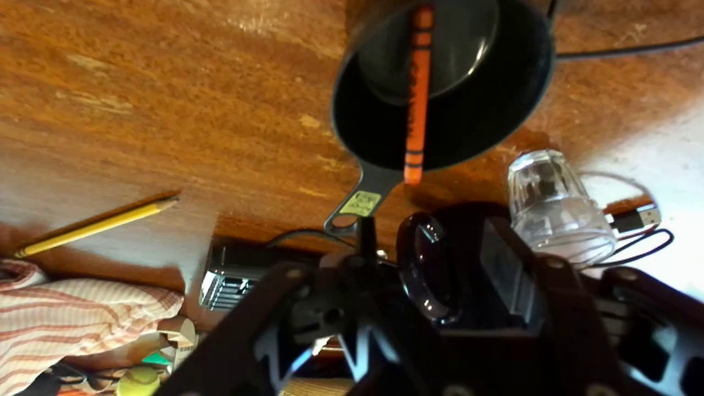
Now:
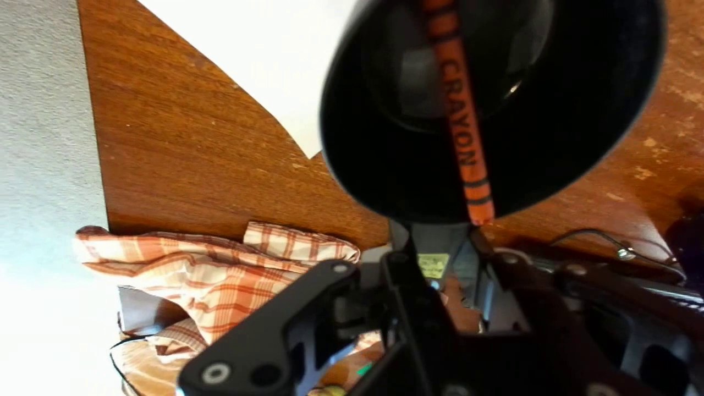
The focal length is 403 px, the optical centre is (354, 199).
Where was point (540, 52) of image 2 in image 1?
moved
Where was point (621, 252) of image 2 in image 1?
hidden
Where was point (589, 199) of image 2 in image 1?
[279, 195]
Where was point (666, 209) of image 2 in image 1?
[398, 208]
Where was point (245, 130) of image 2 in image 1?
out of view
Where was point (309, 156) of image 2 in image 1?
out of view
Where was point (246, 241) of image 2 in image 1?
out of view
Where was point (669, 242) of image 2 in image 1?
hidden
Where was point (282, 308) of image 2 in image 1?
on the gripper
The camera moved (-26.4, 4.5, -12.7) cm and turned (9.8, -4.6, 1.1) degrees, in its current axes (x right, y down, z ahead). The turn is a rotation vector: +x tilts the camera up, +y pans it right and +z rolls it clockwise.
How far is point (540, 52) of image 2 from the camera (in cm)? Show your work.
Same point in image 1: it moved, so can't triangulate
Depth by eye ≈ 13.1 cm
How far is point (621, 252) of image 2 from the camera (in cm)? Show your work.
Same point in image 1: hidden, so can't triangulate
Depth by eye ≈ 45.6 cm
